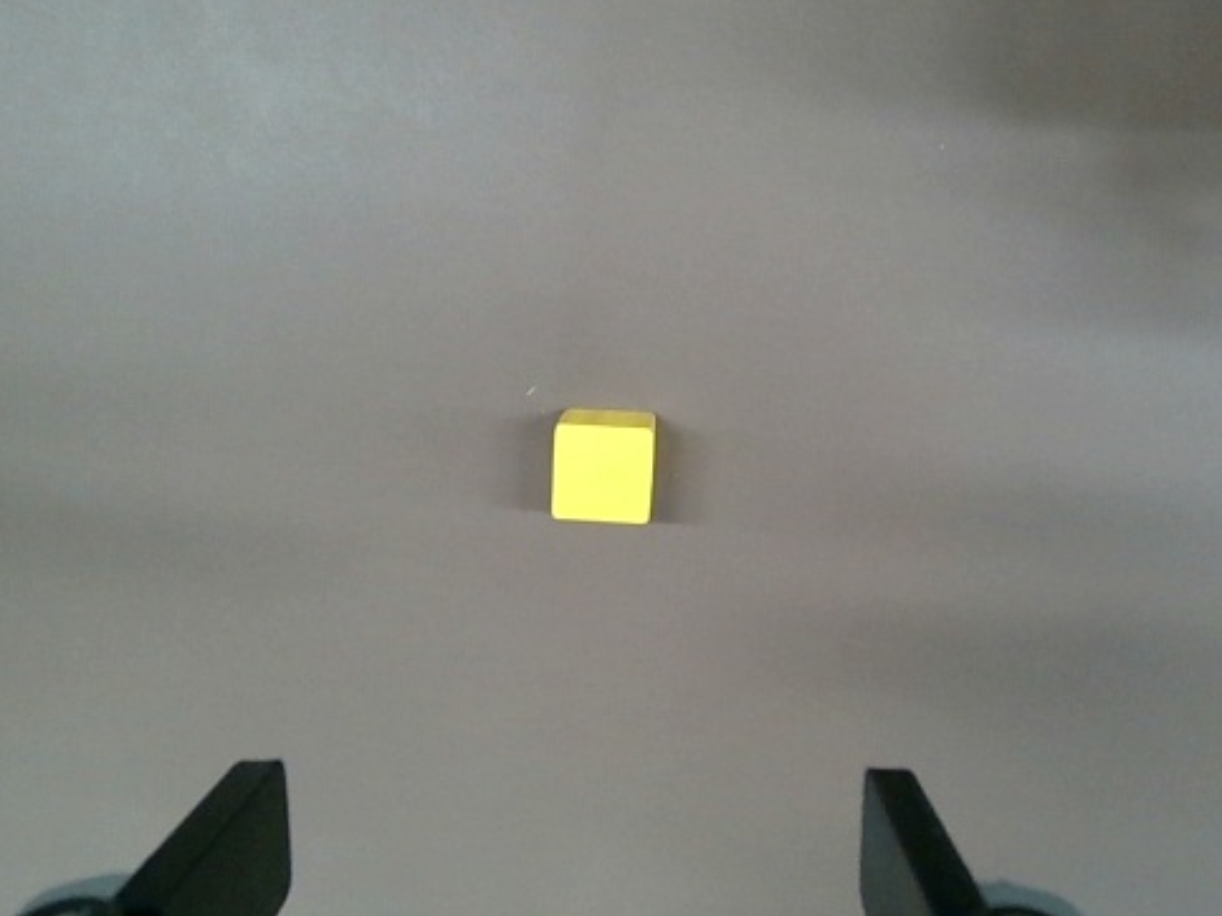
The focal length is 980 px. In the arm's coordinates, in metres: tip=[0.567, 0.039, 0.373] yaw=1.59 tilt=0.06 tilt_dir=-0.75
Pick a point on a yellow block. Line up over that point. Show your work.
Yellow block: at (600, 446)
Spot straight below the gripper: (649, 452)
Offset right in the picture ≈ -0.024 m
Offset up in the picture ≈ 0.002 m
Picture right, in the arm's axes = (cos(yaw), sin(yaw)) = (cos(1.59), sin(1.59)) = (-0.019, 1.000)
Picture up, in the arm's axes = (-sin(yaw), cos(yaw)) = (-1.000, -0.019)
Move = offset right × picture right + offset up × picture up = -0.024 × (-0.019, 1.000) + 0.002 × (-1.000, -0.019) = (-0.002, -0.024) m
Target = tip + move = (0.567, 0.039) + (-0.002, -0.024) = (0.565, 0.015) m
Distance to move = √((-0.002)² + (-0.024)²) = 0.024 m
Already lined up (within 0.02 m)? 0.024 ≥ 0.02, so no
